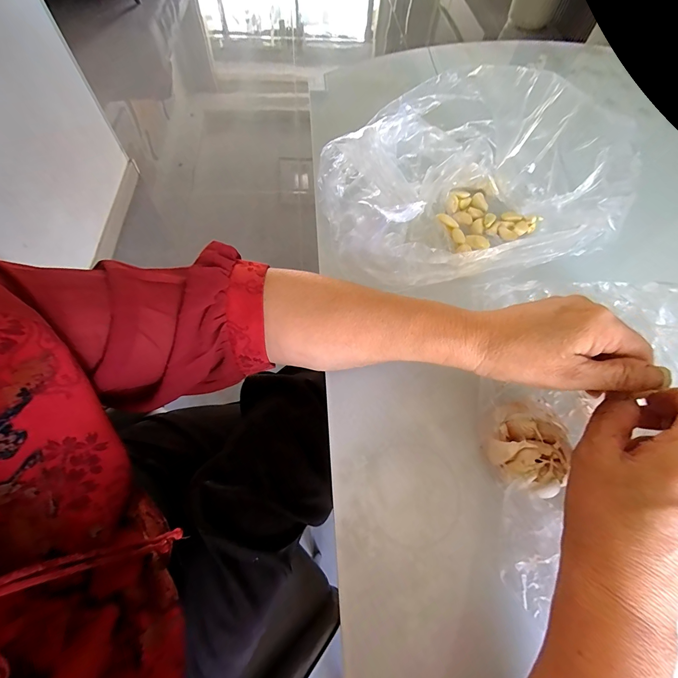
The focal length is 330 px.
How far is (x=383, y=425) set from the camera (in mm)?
266

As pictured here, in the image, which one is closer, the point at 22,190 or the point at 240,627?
the point at 240,627

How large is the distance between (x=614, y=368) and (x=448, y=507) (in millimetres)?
140

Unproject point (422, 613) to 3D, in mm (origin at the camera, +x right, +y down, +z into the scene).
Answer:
(54, 175, 210)

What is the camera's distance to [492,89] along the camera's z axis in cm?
31.4

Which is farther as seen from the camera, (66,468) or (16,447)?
(66,468)

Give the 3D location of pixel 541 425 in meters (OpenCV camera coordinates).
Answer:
(0.148, 0.063, 0.240)

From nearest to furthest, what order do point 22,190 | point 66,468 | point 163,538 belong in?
point 66,468, point 163,538, point 22,190

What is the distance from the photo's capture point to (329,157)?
303 mm

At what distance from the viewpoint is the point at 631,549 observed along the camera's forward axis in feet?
0.525

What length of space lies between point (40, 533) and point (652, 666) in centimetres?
31.4

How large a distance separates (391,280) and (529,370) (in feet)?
0.436

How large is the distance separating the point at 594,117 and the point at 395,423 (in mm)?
328

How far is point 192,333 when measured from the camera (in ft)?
0.801

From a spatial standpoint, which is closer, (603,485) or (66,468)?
(603,485)

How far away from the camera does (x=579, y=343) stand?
0.193 meters

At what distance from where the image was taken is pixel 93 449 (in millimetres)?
209

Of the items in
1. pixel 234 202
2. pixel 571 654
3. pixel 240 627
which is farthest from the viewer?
pixel 234 202

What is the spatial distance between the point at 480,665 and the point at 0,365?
30.8 centimetres

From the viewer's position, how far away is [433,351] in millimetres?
228

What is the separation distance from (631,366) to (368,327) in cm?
15.9

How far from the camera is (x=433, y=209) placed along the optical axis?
352 mm

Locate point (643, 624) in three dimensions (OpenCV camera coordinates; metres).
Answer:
(0.140, 0.132, 0.152)
